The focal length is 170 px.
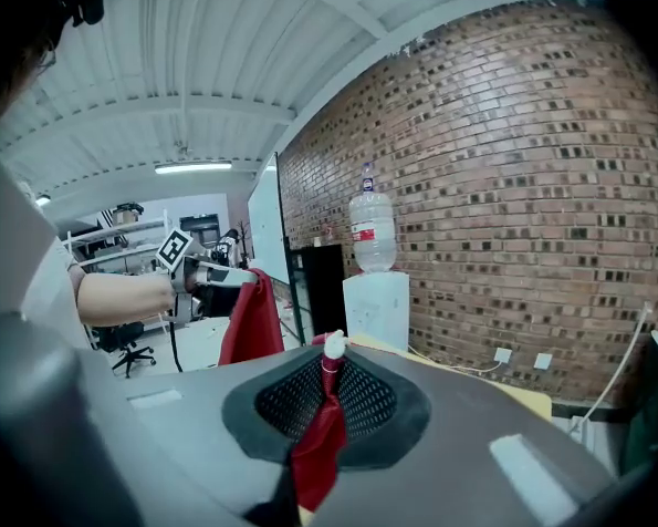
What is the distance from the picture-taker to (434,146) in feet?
2.48

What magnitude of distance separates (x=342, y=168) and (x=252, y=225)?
1.20 metres

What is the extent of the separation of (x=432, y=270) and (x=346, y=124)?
1355 mm

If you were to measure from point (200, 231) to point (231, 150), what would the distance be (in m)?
2.05

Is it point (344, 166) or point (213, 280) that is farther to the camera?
point (344, 166)

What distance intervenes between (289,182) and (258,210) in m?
0.87

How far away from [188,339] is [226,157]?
10.611 ft

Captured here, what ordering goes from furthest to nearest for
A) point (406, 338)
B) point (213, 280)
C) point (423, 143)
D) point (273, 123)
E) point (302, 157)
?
point (273, 123) > point (302, 157) > point (406, 338) > point (423, 143) > point (213, 280)

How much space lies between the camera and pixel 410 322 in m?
1.11

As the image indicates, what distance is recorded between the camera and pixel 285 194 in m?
2.27

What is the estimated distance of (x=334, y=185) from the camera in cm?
146.6

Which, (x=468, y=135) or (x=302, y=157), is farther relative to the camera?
(x=302, y=157)

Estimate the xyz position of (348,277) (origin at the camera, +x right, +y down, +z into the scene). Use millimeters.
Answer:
(185, 129, 1549)

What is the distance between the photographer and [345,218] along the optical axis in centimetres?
144.5

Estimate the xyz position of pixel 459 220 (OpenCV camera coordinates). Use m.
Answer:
(0.706, -0.234, 0.755)

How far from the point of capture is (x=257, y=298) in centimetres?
24.6

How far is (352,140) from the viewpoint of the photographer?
1193mm

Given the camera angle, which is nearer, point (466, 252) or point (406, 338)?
point (466, 252)

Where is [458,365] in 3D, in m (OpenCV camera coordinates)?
(0.858, 0.682, 0.837)

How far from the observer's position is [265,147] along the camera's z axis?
2622 millimetres

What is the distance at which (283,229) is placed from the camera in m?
1.05

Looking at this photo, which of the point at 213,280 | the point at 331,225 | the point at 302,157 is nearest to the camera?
the point at 213,280

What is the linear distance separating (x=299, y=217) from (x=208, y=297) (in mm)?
1937
